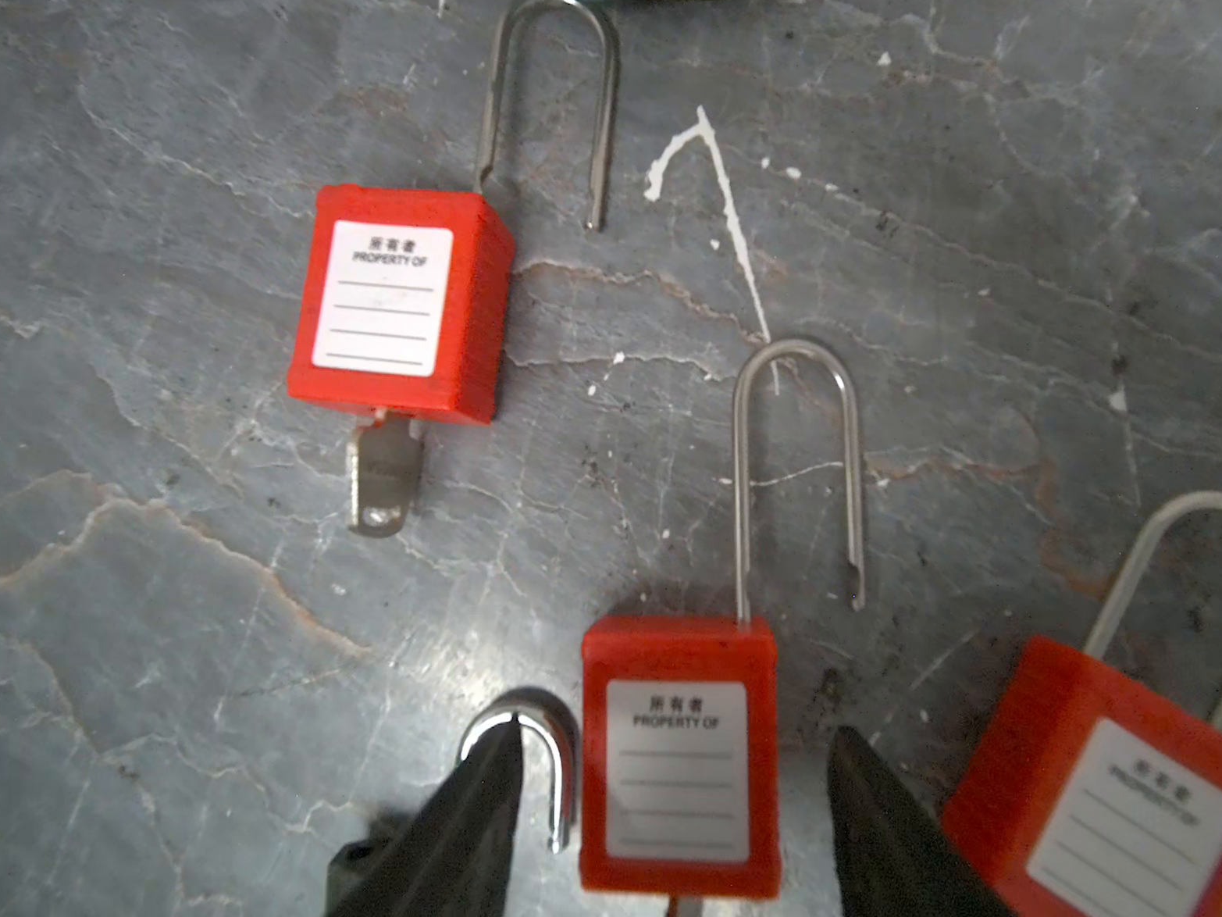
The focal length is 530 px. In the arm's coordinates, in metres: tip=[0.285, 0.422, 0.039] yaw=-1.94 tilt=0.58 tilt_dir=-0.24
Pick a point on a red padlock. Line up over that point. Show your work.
Red padlock: at (680, 759)
Spot straight below the gripper: (672, 722)
Error right in the picture ≈ 0.002 m
Error up in the picture ≈ -0.007 m
Picture right, in the arm's axes = (cos(yaw), sin(yaw)) = (cos(-1.94), sin(-1.94)) = (-0.361, -0.933)
Picture up, in the arm's axes = (-sin(yaw), cos(yaw)) = (0.933, -0.361)
Move = error right * picture right + error up * picture up = 0.002 * (-0.361, -0.933) + (-0.007) * (0.933, -0.361) = (-0.007, 0.001) m
New position = tip + move = (0.285, 0.422) + (-0.007, 0.001) = (0.278, 0.423) m
Length of the move = sqrt((-0.007)^2 + 0.001^2) = 0.007 m
Lined up to begin with (within 0.02 m)? 0.007 < 0.02, so yes
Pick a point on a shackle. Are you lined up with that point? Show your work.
Shackle: at (797, 433)
Spot straight below the gripper: (672, 722)
Error right in the picture ≈ 0.028 m
Error up in the picture ≈ 0.056 m
Picture right, in the arm's axes = (cos(yaw), sin(yaw)) = (cos(-1.94), sin(-1.94)) = (-0.361, -0.933)
Picture up, in the arm's axes = (-sin(yaw), cos(yaw)) = (0.933, -0.361)
Move = error right * picture right + error up * picture up = 0.028 * (-0.361, -0.933) + 0.056 * (0.933, -0.361) = (0.042, -0.046) m
New position = tip + move = (0.285, 0.422) + (0.042, -0.046) = (0.327, 0.376) m
Length of the move = sqrt(0.042^2 + (-0.046)^2) = 0.062 m
Lined up (within 0.02 m)? 0.062 >= 0.02, so no
